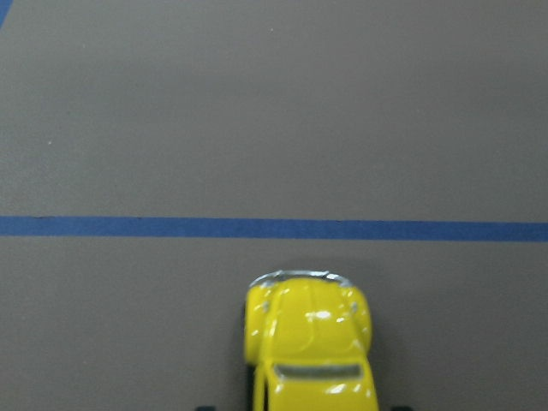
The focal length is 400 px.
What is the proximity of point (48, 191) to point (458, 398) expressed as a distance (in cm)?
20.8

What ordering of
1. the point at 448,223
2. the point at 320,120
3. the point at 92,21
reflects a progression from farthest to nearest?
the point at 92,21 > the point at 320,120 > the point at 448,223

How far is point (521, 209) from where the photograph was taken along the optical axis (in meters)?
0.200

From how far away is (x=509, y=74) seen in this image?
241 millimetres

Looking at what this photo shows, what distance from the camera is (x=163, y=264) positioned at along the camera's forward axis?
181mm

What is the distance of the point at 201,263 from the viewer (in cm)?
18.2

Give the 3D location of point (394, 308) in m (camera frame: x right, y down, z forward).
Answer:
(0.053, 0.045, 0.176)

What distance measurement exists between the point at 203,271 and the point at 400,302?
9.0 centimetres

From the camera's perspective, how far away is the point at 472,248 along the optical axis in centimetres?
19.0

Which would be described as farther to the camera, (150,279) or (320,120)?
(320,120)

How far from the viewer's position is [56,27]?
0.245 meters

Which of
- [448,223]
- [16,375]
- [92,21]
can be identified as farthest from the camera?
[92,21]

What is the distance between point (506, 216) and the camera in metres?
0.198

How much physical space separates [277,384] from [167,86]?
17.2 centimetres

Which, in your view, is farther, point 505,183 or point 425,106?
point 425,106

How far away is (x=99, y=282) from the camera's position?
177mm

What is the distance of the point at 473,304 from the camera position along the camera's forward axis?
0.178m

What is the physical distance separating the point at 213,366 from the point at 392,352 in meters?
0.075

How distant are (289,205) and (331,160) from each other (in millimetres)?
35

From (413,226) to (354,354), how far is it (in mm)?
82

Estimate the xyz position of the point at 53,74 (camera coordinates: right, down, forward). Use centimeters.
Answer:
(-12.7, -7.6, 22.8)

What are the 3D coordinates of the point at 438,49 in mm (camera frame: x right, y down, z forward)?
(103, -99, 248)

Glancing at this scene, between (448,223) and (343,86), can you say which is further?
(343,86)
